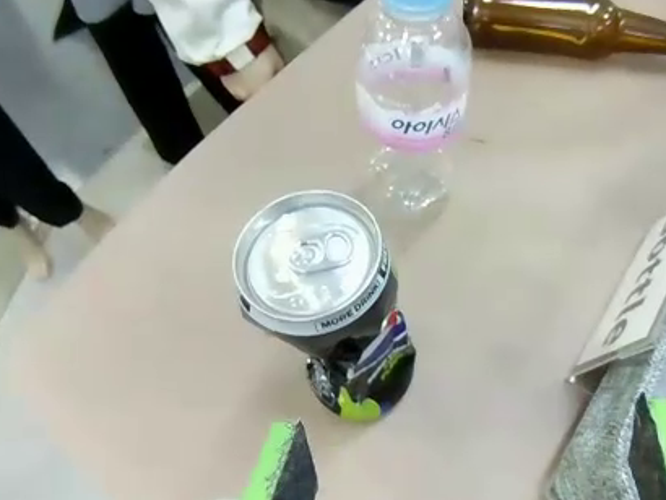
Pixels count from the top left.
Tell me the distance from the viewpoint to point 418,479.
Answer: Maybe 0.28 m.
Any idea how far point 418,479 is from point 359,28?
Answer: Approximately 0.36 m.
Find which of point 8,408 and point 44,4 lies farther from the camera.
Answer: Point 44,4 is further away.
Quick one: depth of point 285,12?
Answer: Maybe 0.69 m.
Does point 18,455 or point 359,28 sit farther from the camera?
Answer: Point 18,455 is further.
In this picture, how far from the camera is point 5,427?
Answer: The camera is 1.26 m from point 5,427.
